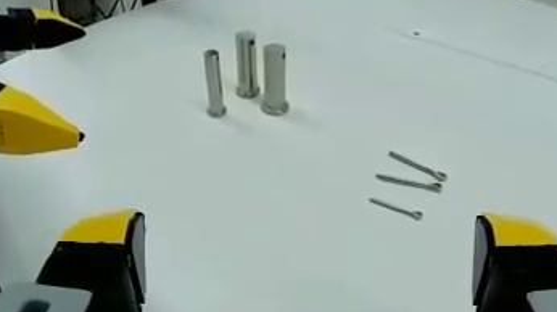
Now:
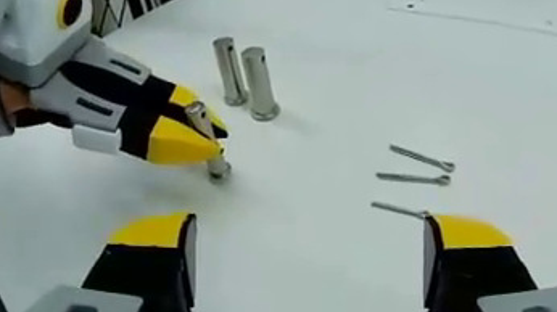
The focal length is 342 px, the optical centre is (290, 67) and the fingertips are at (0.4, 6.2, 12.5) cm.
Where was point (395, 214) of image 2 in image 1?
[391, 212]
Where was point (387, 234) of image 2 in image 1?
[382, 229]
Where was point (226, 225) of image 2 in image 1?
[226, 207]
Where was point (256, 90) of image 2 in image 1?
[270, 85]
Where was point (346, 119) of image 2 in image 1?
[350, 124]
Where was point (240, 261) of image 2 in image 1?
[240, 240]
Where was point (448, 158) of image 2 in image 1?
[441, 169]
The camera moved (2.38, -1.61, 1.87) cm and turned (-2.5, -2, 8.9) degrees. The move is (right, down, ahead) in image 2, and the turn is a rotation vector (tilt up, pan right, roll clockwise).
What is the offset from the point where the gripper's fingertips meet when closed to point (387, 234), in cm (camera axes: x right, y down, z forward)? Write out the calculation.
Match in image 1: (382, 229)
Lens distortion: too large to triangulate
Estimated depth ≈ 18.8 cm
Right of the camera ≈ 6.0 cm
Down from the camera ≈ 10.3 cm
Offset = (right, down, depth) − fingertips = (6.0, 10.3, 18.8) − (0.4, 6.2, 12.5) = (5.6, 4.1, 6.3) cm
Between the fingers? no
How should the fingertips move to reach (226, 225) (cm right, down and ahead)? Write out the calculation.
Match in image 1: (226, 207)
Lens distortion: too large to triangulate
Estimated depth ≈ 20.9 cm
Right of the camera ≈ -4.3 cm
Down from the camera ≈ 10.6 cm
Offset = (right, down, depth) − fingertips = (-4.3, 10.6, 20.9) − (0.4, 6.2, 12.5) = (-4.7, 4.4, 8.4) cm
Between the fingers? no
